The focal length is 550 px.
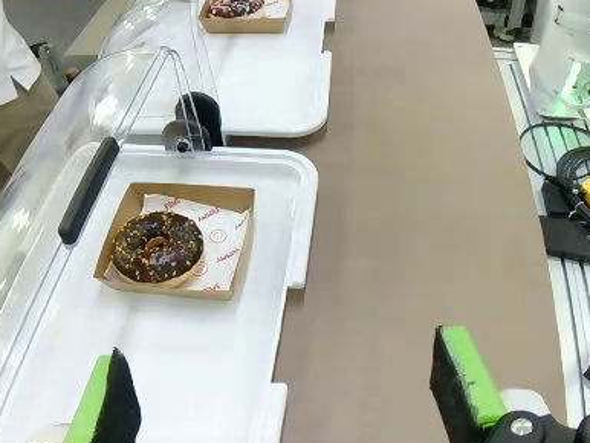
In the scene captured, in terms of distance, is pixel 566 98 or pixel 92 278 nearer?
pixel 92 278

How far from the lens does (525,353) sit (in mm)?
485

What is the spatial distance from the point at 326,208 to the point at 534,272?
236mm

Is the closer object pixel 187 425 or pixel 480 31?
pixel 187 425

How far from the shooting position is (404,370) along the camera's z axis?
0.482m

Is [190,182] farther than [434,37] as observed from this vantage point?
No

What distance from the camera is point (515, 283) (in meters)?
0.536

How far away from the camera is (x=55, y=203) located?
398mm

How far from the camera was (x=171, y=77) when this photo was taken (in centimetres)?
59.8

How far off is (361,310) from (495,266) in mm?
152

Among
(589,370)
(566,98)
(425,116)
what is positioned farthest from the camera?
(566,98)

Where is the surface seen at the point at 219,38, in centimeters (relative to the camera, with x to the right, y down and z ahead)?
(-11.4, -28.3, 82.1)

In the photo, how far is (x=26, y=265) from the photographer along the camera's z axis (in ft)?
1.173

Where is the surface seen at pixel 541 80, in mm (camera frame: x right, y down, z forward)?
(469, -256, 948)

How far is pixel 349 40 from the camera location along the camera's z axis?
82.5cm

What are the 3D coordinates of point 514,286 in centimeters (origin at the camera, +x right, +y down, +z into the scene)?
(22.4, 6.7, 53.3)

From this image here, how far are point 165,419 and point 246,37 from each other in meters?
0.589

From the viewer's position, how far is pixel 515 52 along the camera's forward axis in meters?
1.051

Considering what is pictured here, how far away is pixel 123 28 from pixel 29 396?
1.316 feet

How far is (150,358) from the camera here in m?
0.479

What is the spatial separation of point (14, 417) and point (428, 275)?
1.378 feet

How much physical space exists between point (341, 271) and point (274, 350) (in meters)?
0.119

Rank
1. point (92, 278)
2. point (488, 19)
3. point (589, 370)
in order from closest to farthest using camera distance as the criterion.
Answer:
point (92, 278)
point (589, 370)
point (488, 19)
